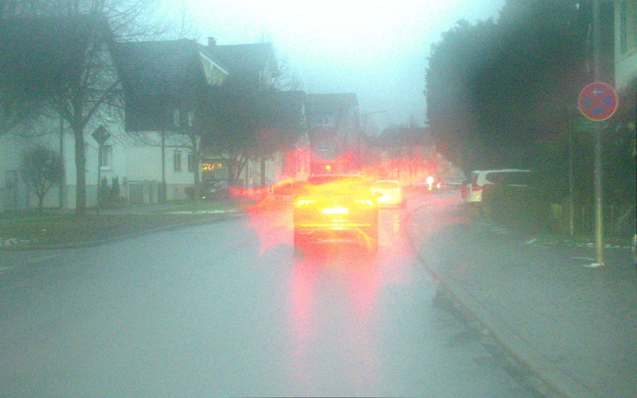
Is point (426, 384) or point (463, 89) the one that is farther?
point (463, 89)

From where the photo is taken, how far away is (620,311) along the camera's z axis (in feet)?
40.3

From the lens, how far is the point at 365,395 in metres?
8.23

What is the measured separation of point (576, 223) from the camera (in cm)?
2593

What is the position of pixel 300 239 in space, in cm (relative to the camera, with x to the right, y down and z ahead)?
(-32, 89, 2313)

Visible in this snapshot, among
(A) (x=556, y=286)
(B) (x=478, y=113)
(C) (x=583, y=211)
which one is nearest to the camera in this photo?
(A) (x=556, y=286)

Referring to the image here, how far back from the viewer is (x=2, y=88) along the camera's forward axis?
87.0ft

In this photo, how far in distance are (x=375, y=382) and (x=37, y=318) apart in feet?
17.0

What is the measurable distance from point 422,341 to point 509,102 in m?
30.2

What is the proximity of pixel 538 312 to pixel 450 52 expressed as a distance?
3020 centimetres

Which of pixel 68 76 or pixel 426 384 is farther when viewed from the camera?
pixel 68 76

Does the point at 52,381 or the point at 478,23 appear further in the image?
the point at 478,23

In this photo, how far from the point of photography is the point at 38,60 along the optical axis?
98.0 ft

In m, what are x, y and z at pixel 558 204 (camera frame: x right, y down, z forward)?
(6.12, 0.24, 28.75)

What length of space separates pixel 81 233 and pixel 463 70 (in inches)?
704

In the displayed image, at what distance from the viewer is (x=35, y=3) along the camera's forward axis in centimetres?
2909

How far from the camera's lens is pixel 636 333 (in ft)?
34.8

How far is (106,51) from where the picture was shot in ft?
96.8

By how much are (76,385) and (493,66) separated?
33463mm

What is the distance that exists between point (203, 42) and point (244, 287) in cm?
2507

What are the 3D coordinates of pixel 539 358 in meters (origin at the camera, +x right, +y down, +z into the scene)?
(1.90, 1.38, 9.68)

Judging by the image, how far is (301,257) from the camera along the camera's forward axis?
22892 mm

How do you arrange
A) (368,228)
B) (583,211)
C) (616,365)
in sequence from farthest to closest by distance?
(583,211)
(368,228)
(616,365)
